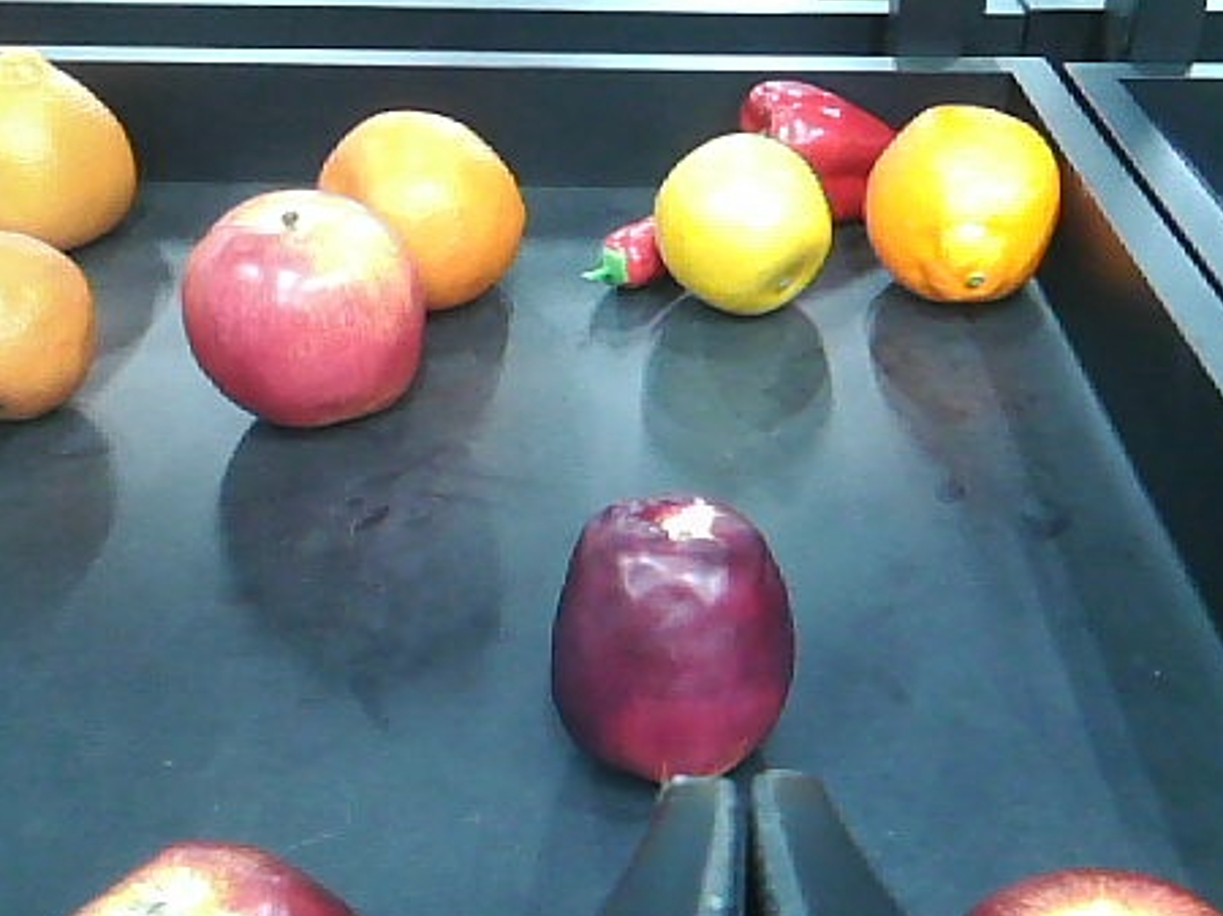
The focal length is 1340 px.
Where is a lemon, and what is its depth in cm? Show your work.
Position in the image: (743, 221)
Edge pixels: (680, 161), (805, 286)
Apparent size = sqrt((805 - 680)^2 + (286 - 161)^2) = 177 px
Physical size ≈ 8.4 cm
Depth = focal length * physical size / apparent size = 1340 * 8.4 / 177 = 63.6 cm
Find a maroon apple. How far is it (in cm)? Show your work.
Position in the image: (672, 634)
Edge pixels: (553, 640), (794, 640)
Apparent size = 794 - 553 = 241 px
Physical size ≈ 7.2 cm
Depth = focal length * physical size / apparent size = 1340 * 7.2 / 241 = 40.0 cm
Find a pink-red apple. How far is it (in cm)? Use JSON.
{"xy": [303, 308], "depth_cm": 52.9}
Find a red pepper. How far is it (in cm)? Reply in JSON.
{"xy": [819, 131], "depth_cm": 72.4}
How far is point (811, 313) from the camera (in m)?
0.680
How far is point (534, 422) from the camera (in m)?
0.591
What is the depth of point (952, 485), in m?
0.561
